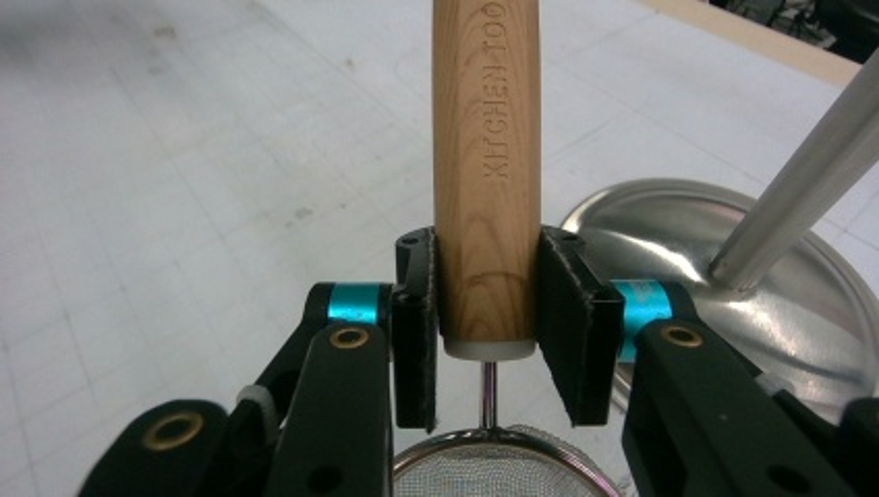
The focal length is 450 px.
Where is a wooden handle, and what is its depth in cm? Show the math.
Pixel: (486, 50)
Edges: (436, 180), (537, 180)
Span in pixels = 537 - 436 = 101 px
Physical span ≈ 2.2 cm
Depth = focal length · physical span / span in pixels = 450 · 2.2 / 101 = 9.8 cm
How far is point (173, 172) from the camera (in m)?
0.254
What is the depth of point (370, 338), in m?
0.067
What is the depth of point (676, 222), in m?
0.219
